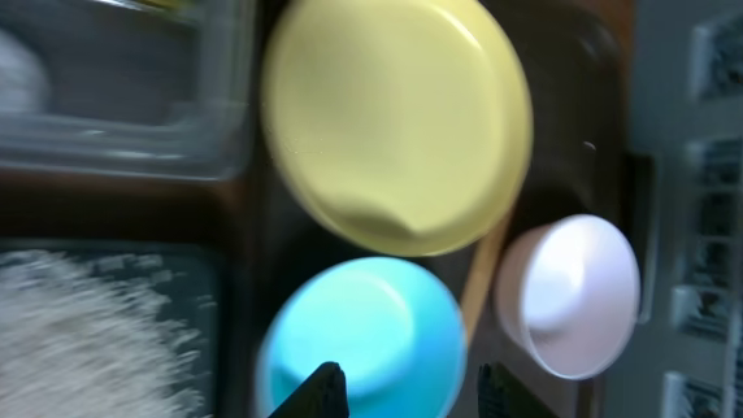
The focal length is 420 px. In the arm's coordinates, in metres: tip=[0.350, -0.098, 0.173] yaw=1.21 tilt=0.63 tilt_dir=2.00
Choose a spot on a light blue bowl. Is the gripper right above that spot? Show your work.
Light blue bowl: at (369, 318)
Where the gripper would land: (271, 284)
Gap right in the picture ≈ 0.061 m
Gap up in the picture ≈ -0.026 m
Picture right, in the arm's axes = (cos(yaw), sin(yaw)) = (cos(1.21), sin(1.21)) = (0.353, 0.936)
Picture up, in the arm's axes = (-sin(yaw), cos(yaw)) = (-0.936, 0.353)
Move = gap right × picture right + gap up × picture up = 0.061 × (0.353, 0.936) + (-0.026) × (-0.936, 0.353) = (0.046, 0.048) m
Target = tip + move = (0.350, -0.098) + (0.046, 0.048) = (0.396, -0.050) m
Distance to move = √(0.046² + 0.048²) = 0.066 m
Lined up (within 0.02 m)? 0.066 ≥ 0.02, so no
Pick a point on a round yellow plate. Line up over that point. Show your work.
Round yellow plate: at (398, 112)
Where the gripper would land: (271, 284)
Gap right in the picture ≈ 0.082 m
Gap up in the picture ≈ 0.112 m
Picture right, in the arm's axes = (cos(yaw), sin(yaw)) = (cos(1.21), sin(1.21)) = (0.353, 0.936)
Picture up, in the arm's axes = (-sin(yaw), cos(yaw)) = (-0.936, 0.353)
Move = gap right × picture right + gap up × picture up = 0.082 × (0.353, 0.936) + 0.112 × (-0.936, 0.353) = (-0.076, 0.116) m
Target = tip + move = (0.350, -0.098) + (-0.076, 0.116) = (0.274, 0.018) m
Distance to move = √((-0.076)² + 0.116²) = 0.139 m
Lined up already (within 0.02 m)? 0.139 ≥ 0.02, so no
